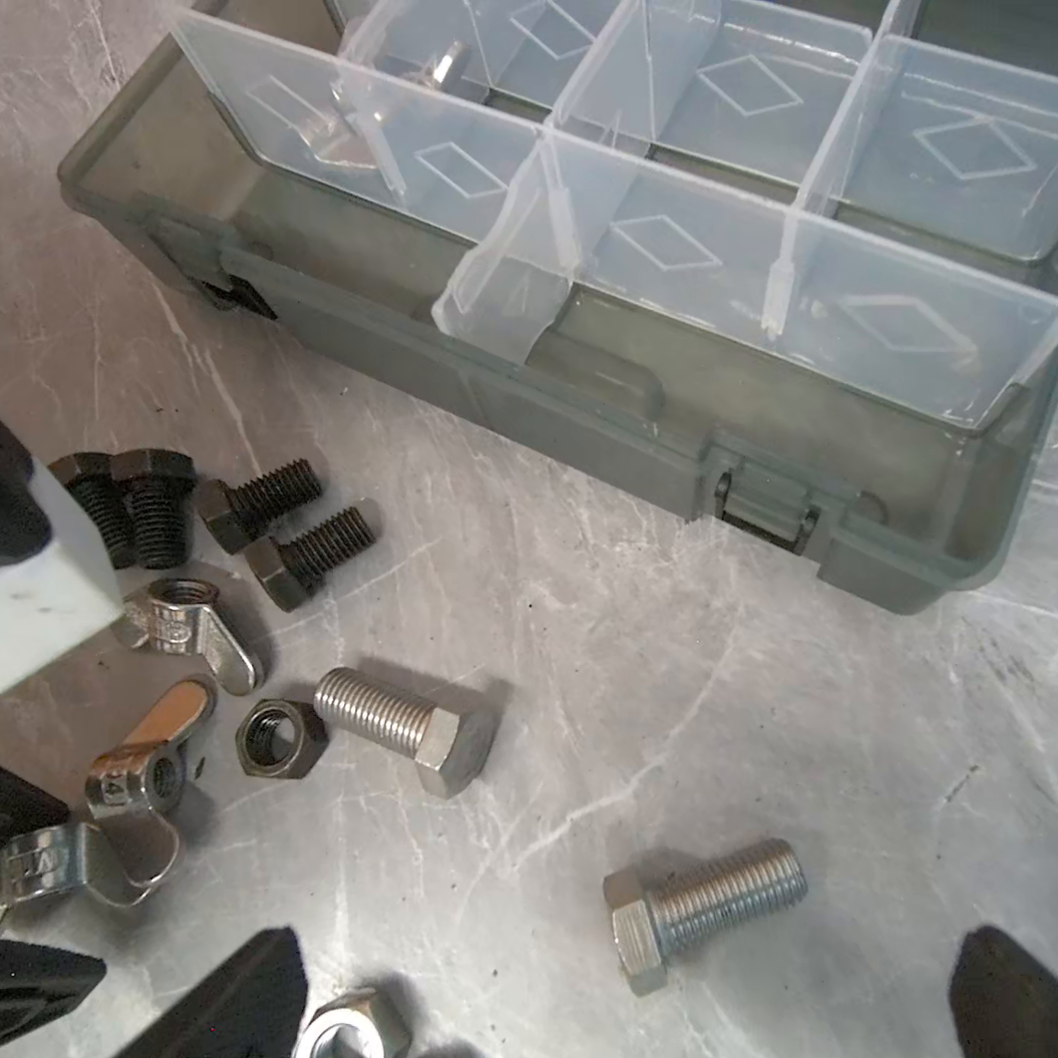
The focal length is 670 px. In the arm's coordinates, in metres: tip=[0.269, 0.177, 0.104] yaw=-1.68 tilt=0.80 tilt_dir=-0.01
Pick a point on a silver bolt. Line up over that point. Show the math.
Silver bolt: pixel (711, 900)
Where the gripper would land: (649, 906)
Error right in the picture ≈ 0.015 m
Error up in the picture ≈ 0.001 m
Picture right, in the arm's axes = (cos(yaw), sin(yaw)) = (cos(-1.68), sin(-1.68)) = (-0.109, -0.994)
Picture up, in the arm's axes = (-sin(yaw), cos(yaw)) = (0.994, -0.109)
Move = error right × picture right + error up × picture up = 0.015 × (-0.109, -0.994) + 0.001 × (0.994, -0.109) = (-0.001, -0.015) m
Target = tip + move = (0.269, 0.177) + (-0.001, -0.015) = (0.268, 0.162) m
Length of the move = √((-0.001)² + (-0.015)²) = 0.015 m
Lined up before the move (within 0.02 m)? 0.015 < 0.02, so yes
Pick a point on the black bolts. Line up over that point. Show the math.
Black bolts: pixel (230, 520)
Where the gripper would land: (649, 906)
Error right in the picture ≈ -0.126 m
Error up in the picture ≈ 0.101 m
Picture right, in the arm's axes = (cos(yaw), sin(yaw)) = (cos(-1.68), sin(-1.68)) = (-0.109, -0.994)
Picture up, in the arm's axes = (-sin(yaw), cos(yaw)) = (0.994, -0.109)
Move = error right × picture right + error up × picture up = -0.126 × (-0.109, -0.994) + 0.101 × (0.994, -0.109) = (0.114, 0.114) m
Target = tip + move = (0.269, 0.177) + (0.114, 0.114) = (0.383, 0.291) m
Length of the move = √(0.114² + 0.114²) = 0.161 m
Lined up before the move (within 0.02 m)? 0.161 ≥ 0.02, so no
